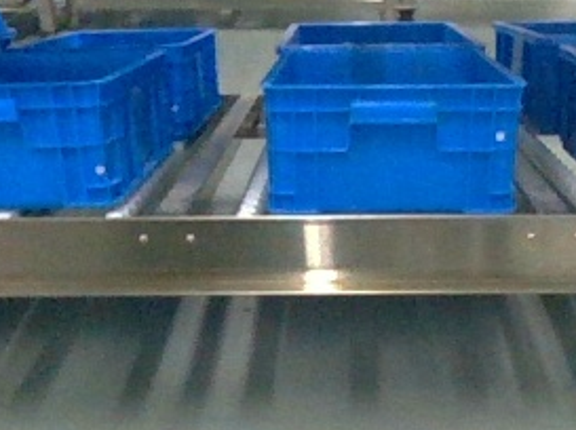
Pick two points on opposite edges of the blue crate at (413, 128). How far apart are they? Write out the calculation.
Actual span ≈ 29.7 cm
Endpoints: (266, 128), (515, 128)
Span in the image = 515 - 266 = 249 px
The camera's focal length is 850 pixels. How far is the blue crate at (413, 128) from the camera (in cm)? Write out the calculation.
Distance from the camera = focal length × actual span / span in the image = 850 × 29.7 / 249 = 101.4 cm
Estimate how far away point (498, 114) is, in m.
0.999
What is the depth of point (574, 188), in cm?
114.1
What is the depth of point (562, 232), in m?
0.994
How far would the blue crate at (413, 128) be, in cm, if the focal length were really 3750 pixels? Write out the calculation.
Distance from the camera = focal length × actual span / span in the image = 3750 × 29.7 / 249 = 447.3 cm
